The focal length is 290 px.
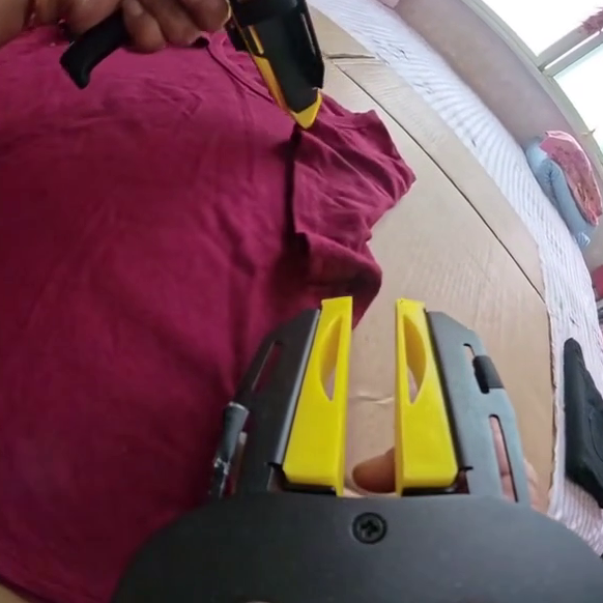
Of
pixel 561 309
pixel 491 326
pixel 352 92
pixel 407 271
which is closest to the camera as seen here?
pixel 407 271

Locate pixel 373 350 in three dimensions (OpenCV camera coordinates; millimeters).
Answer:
(78, 55, 311)

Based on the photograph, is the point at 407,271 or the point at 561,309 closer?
the point at 407,271

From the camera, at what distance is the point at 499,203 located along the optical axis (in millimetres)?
784

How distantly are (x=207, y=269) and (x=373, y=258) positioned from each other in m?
0.189

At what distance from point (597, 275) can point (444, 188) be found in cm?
351.1

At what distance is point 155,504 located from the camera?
166 mm

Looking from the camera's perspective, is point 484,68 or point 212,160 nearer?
point 212,160

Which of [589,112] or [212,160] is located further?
[589,112]

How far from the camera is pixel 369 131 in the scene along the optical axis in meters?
0.486

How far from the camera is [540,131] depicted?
1887mm

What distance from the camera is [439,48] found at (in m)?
1.934

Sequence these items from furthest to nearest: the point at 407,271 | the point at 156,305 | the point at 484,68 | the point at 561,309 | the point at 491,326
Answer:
the point at 484,68
the point at 561,309
the point at 491,326
the point at 407,271
the point at 156,305

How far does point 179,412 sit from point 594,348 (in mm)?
1700

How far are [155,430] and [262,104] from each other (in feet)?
1.402

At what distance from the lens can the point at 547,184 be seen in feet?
5.469

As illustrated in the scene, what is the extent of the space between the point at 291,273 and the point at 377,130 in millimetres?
389

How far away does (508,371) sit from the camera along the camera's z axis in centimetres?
42.8

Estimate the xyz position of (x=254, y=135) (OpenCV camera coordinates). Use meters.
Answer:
(-0.070, -0.213, 0.346)

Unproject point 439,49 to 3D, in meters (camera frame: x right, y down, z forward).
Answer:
(1.166, -2.469, 1.941)

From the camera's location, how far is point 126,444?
17.6 centimetres

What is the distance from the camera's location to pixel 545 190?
1.692 meters

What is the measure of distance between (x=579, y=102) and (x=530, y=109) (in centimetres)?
74.5
